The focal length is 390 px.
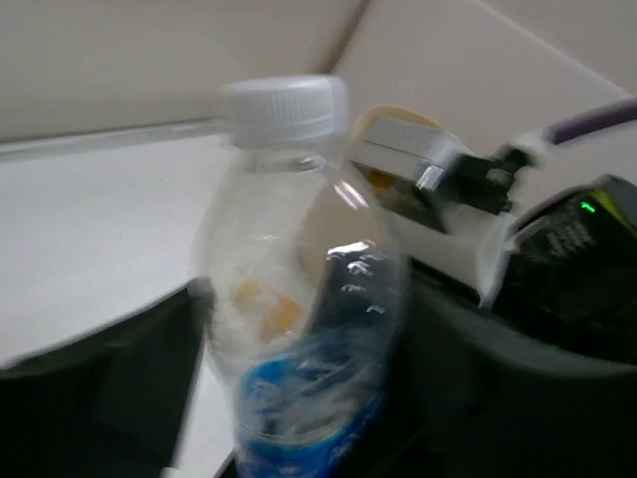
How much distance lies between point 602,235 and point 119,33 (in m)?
0.616

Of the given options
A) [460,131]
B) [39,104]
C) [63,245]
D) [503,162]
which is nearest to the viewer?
[503,162]

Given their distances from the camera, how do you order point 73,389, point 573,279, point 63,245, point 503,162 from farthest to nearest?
point 63,245 → point 573,279 → point 503,162 → point 73,389

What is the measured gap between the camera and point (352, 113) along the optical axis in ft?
2.823

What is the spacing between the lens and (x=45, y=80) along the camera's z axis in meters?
0.524

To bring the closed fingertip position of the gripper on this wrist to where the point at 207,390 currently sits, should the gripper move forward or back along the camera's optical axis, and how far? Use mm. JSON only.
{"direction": "forward", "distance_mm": 328}

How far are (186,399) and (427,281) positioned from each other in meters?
0.104

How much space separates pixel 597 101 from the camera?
585 mm

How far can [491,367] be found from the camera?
7.0cm

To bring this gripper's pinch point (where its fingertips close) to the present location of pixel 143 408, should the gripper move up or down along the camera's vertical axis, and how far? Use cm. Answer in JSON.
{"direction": "down", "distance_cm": 2.3}

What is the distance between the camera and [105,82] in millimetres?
579

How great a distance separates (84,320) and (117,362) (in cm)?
45.0

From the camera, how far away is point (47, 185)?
1.737ft

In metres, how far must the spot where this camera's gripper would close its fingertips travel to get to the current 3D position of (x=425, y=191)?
0.058

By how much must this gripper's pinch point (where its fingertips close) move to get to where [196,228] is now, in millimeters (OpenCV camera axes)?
(-187, -41, 452)

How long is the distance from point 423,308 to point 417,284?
19 mm

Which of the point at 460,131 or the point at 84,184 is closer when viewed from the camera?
the point at 84,184

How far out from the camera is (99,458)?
76 mm

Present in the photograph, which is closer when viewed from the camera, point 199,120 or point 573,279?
point 573,279

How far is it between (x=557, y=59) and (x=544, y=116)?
8.5cm

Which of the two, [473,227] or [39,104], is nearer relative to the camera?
[473,227]

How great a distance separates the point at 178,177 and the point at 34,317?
0.969 ft

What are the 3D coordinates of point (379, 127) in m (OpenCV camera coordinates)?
(0.024, -0.048, 0.160)

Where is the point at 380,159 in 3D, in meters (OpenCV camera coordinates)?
(0.023, -0.033, 0.153)

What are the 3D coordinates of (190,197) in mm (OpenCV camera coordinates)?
(-212, -76, 629)

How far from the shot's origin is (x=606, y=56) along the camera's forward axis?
56.9cm

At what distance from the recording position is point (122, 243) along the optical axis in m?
0.533
